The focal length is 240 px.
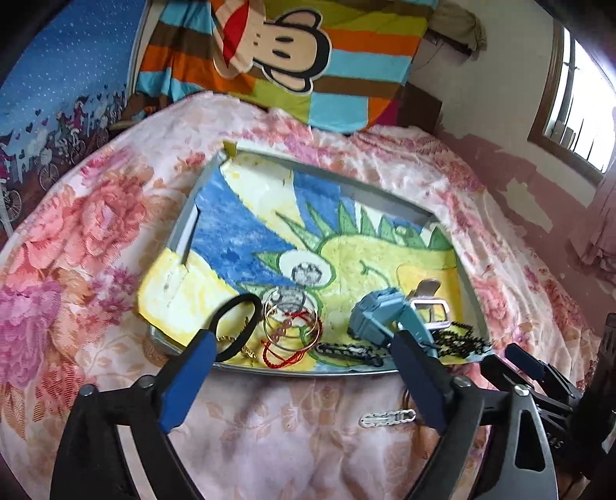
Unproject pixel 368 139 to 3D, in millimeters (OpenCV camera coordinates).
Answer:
(307, -616, 982)

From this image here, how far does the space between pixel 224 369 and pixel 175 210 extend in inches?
7.18

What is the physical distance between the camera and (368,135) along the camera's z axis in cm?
104.1

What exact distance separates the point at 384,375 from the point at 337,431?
0.072 m

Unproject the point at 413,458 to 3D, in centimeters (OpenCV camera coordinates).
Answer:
(9.7, 17.0, 14.3)

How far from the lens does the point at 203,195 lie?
0.220 meters

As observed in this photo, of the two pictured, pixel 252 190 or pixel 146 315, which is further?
pixel 252 190

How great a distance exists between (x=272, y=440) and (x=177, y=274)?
0.447 ft

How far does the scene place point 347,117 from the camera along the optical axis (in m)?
0.967

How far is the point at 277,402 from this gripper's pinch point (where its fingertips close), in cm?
6.4

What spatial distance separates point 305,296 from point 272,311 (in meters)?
0.035

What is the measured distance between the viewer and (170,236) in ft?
0.530

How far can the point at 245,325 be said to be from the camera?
0.170 meters

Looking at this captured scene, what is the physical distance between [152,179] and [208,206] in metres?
0.097

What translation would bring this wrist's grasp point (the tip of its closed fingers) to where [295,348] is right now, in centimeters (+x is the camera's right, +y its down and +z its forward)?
(-0.6, 2.8, 4.7)

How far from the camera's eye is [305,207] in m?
0.287

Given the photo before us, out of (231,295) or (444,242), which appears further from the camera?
(444,242)

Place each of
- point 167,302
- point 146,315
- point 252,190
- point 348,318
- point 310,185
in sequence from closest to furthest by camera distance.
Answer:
point 146,315, point 167,302, point 348,318, point 252,190, point 310,185

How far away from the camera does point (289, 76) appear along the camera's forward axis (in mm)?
905

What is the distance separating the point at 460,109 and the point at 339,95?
102.1 cm

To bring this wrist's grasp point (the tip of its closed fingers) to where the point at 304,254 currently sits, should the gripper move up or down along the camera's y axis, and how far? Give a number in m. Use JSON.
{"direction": "up", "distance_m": 0.048}

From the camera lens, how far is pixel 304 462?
0.128 meters

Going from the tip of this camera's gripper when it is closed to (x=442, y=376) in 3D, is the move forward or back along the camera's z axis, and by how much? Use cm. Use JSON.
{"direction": "back", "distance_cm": 6.2}

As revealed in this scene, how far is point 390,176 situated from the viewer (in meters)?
0.610

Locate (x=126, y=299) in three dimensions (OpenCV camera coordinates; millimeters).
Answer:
(-150, 26, 158)

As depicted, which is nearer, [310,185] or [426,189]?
[310,185]

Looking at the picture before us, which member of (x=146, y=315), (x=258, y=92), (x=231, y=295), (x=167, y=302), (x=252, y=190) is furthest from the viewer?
(x=258, y=92)
